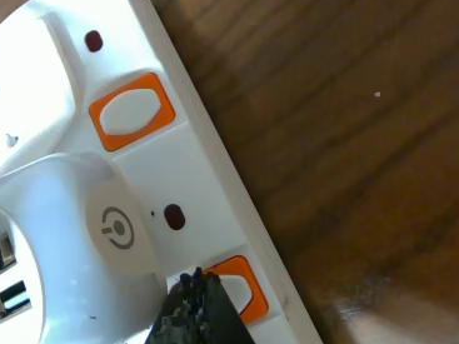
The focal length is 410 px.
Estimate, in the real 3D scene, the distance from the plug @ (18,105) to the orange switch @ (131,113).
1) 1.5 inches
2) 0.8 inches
1
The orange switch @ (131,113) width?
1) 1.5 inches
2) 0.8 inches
2
